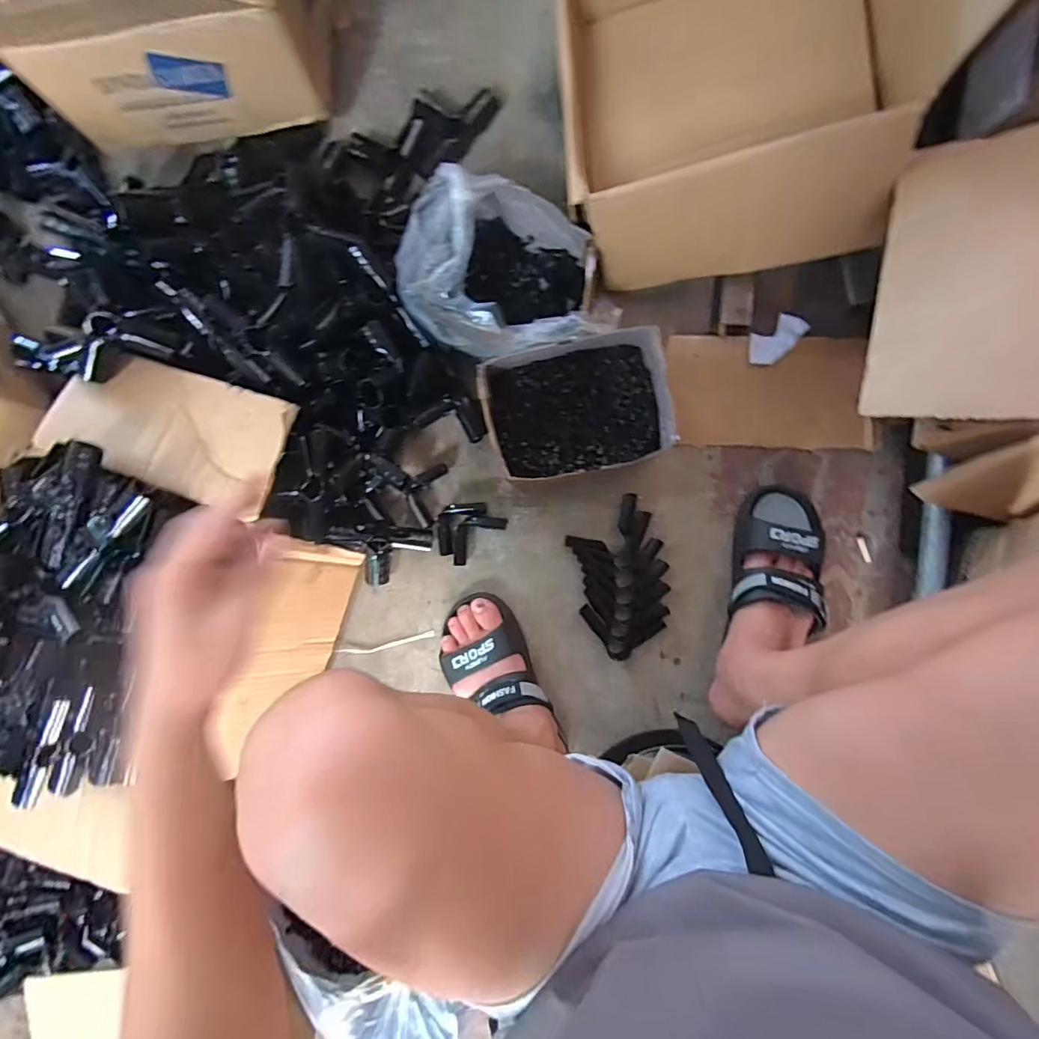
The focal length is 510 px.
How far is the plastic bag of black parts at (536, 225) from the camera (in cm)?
60.7
